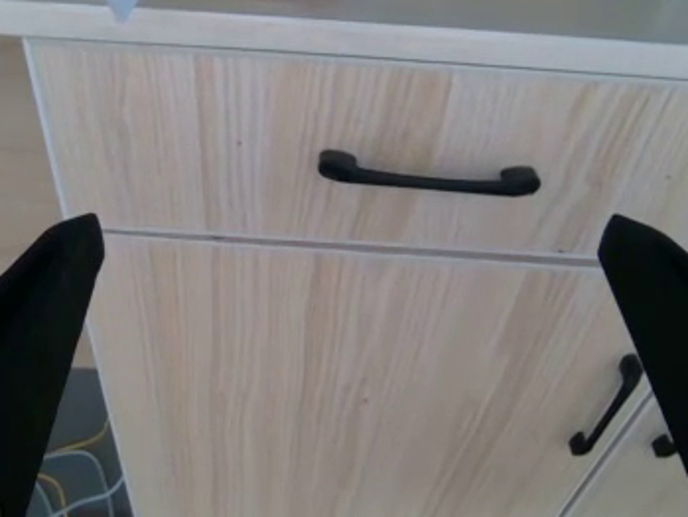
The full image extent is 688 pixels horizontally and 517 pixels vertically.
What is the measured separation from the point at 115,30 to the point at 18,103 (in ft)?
2.17

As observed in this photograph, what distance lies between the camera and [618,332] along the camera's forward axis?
1.490ft

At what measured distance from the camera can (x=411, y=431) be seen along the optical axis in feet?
1.79

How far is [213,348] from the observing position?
0.49 m

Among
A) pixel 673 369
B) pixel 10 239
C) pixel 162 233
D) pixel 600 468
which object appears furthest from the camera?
pixel 10 239

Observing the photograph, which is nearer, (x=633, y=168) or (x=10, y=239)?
(x=633, y=168)

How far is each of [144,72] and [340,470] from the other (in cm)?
40.4

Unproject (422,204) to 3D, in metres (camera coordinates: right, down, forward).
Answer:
(0.048, -0.033, 0.401)

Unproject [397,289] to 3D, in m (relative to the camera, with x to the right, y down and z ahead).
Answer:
(0.036, 0.021, 0.443)

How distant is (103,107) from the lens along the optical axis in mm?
360

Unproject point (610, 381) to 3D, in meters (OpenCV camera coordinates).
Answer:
(0.197, 0.092, 0.488)

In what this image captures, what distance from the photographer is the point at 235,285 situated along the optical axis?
44.4cm

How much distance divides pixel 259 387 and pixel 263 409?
0.03 metres

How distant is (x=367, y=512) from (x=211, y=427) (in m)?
0.20

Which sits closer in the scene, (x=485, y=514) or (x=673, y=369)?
(x=673, y=369)

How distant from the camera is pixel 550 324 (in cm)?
45.5

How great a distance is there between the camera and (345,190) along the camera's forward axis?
0.40m

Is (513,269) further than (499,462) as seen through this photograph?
No

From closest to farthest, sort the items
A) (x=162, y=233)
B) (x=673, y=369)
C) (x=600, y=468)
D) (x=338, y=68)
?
1. (x=673, y=369)
2. (x=338, y=68)
3. (x=162, y=233)
4. (x=600, y=468)

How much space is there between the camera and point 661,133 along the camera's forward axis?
0.36m

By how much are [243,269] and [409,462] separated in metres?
0.26

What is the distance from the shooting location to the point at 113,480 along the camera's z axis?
1.11m

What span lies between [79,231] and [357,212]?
0.980 ft
